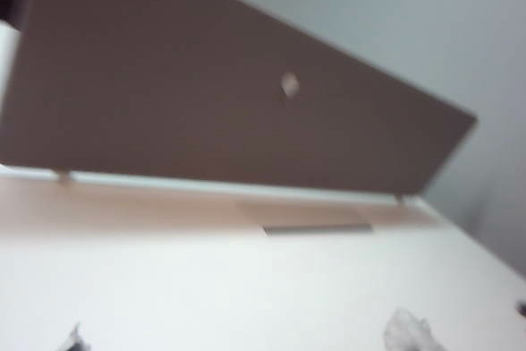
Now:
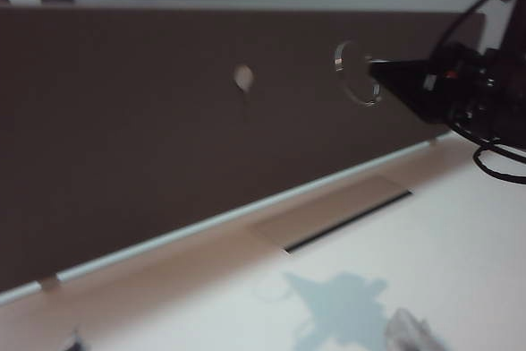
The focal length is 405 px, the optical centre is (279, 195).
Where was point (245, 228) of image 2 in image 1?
[234, 203]
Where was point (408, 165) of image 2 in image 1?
[374, 210]
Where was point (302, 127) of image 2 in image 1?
[310, 140]
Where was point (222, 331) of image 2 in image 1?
[203, 269]
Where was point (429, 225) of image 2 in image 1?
[380, 259]
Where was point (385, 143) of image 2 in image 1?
[363, 184]
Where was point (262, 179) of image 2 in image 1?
[263, 169]
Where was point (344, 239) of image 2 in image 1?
[312, 242]
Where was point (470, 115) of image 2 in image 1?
moved
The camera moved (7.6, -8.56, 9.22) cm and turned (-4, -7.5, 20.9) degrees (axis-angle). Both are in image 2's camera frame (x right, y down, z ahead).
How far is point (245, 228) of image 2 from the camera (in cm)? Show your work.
Match in image 1: (234, 203)
Lens distortion: small
Corrected for the turn = (234, 203) rotated by (4, 7.5, -20.9) degrees = (287, 181)
Disparity in y = 181 - 228 = -47 px
Pixels from centre = 181 - 195 = -14 px
Depth = (focal length * move down - pixels from centre * move ahead) / disparity = (405 * (-8.56) - (-14) * 9.22) / (-47) = (-3466.8 - (-129.08)) / (-47) = -3337.72 / (-47) = 71.0 cm
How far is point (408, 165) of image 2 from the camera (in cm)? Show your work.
Match in image 1: (374, 210)
Lens distortion: small
Corrected for the turn = (374, 210) rotated by (4, 7.5, -20.9) degrees = (425, 136)
Disparity in y = 136 - 165 = -29 px
Pixels from centre = 136 - 195 = -59 px
Depth = (focal length * move down - pixels from centre * move ahead) / disparity = (405 * (-8.56) - (-59) * 9.22) / (-29) = (-3466.8 - (-543.98)) / (-29) = -2922.82 / (-29) = 100.8 cm
